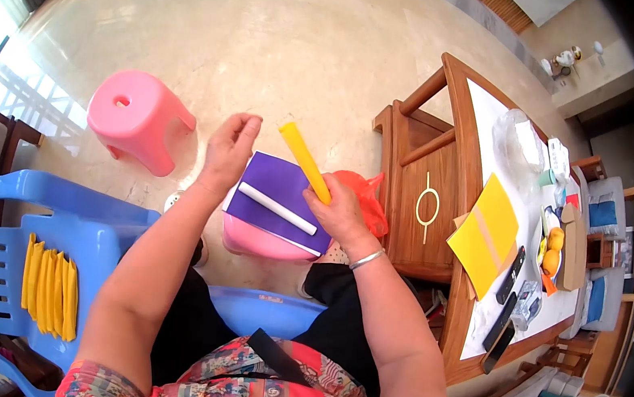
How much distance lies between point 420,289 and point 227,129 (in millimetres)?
799

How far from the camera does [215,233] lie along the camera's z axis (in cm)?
82.7

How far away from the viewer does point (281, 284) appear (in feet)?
2.77

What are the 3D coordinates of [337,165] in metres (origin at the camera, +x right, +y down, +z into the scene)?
(0.085, -0.134, 0.997)

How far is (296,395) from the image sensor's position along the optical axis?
213mm

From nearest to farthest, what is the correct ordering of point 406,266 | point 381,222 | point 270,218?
point 270,218 → point 406,266 → point 381,222

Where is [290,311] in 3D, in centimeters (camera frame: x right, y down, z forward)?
(-5.5, 25.1, 50.9)

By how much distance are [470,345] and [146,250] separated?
2.178 ft

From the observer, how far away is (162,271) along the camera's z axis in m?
0.26

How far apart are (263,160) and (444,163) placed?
1.553ft

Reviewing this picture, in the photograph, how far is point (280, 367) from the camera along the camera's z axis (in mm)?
285

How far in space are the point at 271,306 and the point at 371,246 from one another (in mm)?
267

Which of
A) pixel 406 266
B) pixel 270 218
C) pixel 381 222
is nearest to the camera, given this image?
pixel 270 218

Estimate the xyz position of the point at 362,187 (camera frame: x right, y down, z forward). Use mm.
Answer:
(163, -39, 876)

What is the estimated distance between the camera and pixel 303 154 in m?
0.39

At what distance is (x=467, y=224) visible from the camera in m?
0.44

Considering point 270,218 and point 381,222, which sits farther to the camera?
point 381,222

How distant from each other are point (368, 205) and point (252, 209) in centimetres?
42.1

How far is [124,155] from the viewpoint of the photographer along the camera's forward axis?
2.809 feet

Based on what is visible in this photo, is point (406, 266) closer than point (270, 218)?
No

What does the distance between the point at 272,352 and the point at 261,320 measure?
18.5 cm

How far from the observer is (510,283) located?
46.0 centimetres
